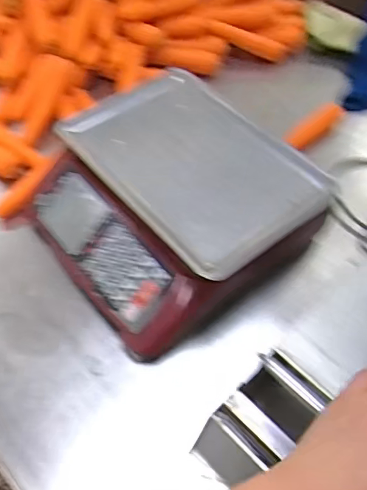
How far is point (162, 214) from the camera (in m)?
0.644
